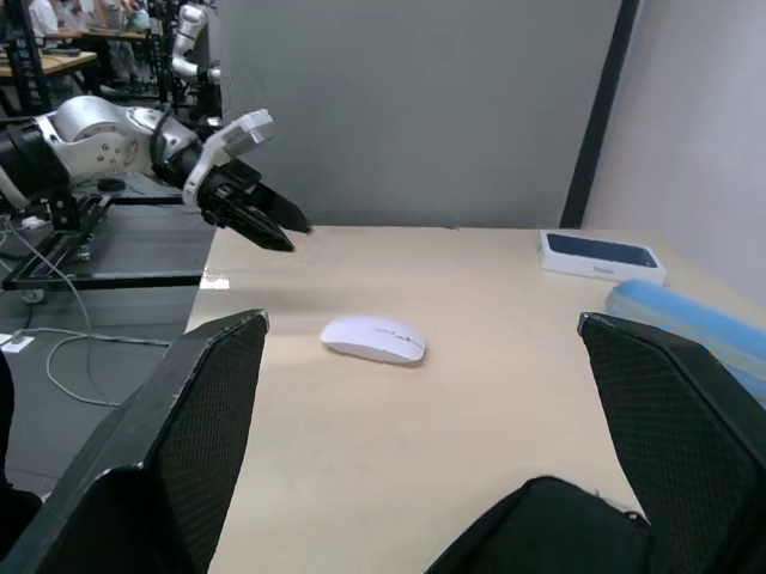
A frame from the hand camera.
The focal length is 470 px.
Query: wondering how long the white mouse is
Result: 10.5 centimetres
